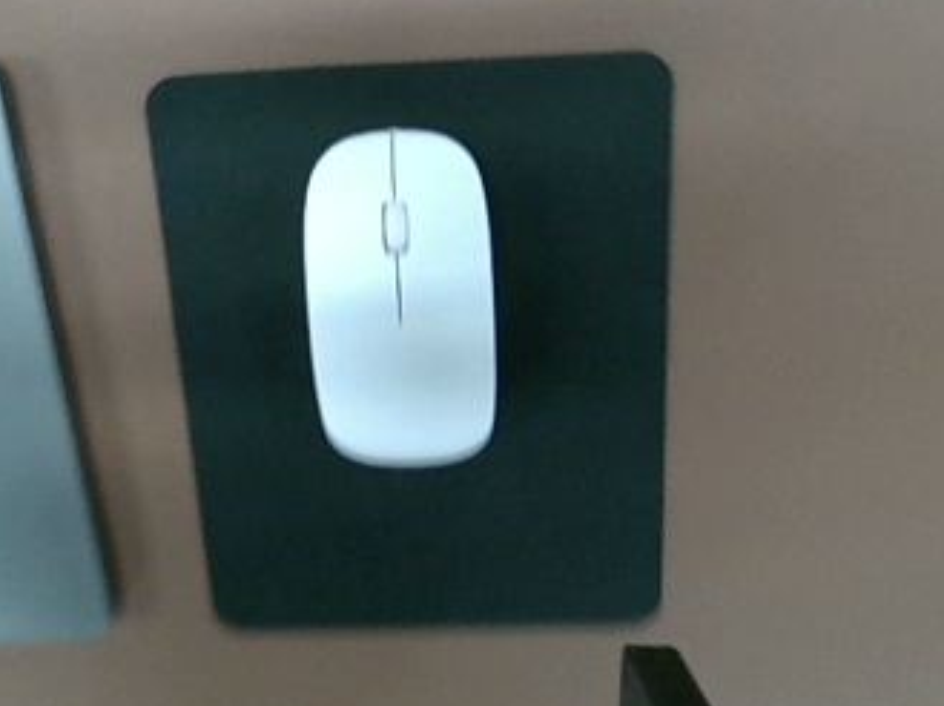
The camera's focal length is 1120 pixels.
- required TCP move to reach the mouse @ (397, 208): Right: 2.0 cm, then up: 5.9 cm, then forward: 19.0 cm.
